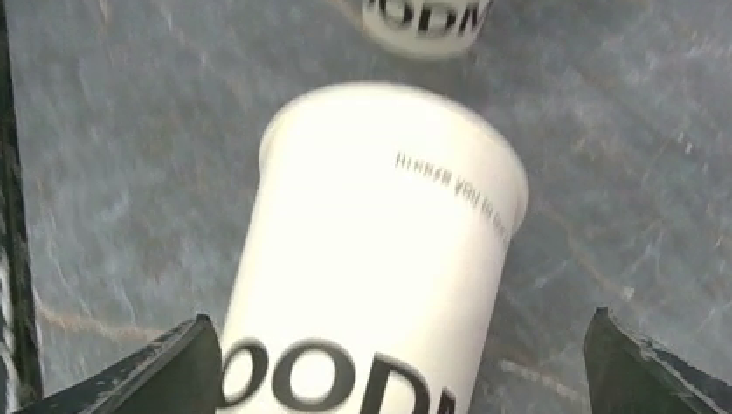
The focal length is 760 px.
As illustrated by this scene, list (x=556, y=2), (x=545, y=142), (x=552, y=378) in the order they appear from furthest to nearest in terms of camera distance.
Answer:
(x=556, y=2), (x=545, y=142), (x=552, y=378)

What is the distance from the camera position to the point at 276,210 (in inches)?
8.20

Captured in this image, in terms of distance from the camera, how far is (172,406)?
0.391 feet

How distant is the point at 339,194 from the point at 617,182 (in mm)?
179

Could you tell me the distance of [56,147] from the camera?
30.6cm

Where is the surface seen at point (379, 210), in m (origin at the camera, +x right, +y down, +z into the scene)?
(0.004, 0.001, 0.198)

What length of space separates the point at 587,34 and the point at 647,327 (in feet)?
0.631

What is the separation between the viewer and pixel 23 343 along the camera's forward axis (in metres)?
0.247

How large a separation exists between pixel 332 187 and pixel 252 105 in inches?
5.75

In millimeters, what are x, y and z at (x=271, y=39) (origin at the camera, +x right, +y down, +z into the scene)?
(-45, -80, 371)

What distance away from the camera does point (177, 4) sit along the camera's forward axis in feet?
1.244

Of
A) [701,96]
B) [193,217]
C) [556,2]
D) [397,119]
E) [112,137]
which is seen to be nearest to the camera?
[397,119]

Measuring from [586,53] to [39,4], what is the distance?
0.272 meters

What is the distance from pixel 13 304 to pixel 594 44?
30.8cm

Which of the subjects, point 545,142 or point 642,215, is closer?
point 642,215

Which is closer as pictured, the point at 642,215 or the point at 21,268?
the point at 21,268

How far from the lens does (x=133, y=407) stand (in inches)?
4.04

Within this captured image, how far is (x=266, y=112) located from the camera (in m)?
0.335

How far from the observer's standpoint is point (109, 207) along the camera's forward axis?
28.9 centimetres

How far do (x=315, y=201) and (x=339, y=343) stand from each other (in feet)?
0.135

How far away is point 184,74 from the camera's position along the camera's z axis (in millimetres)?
345

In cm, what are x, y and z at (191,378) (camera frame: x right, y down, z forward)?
(-3.0, 2.9, 12.9)

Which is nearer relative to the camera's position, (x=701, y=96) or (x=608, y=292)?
(x=608, y=292)
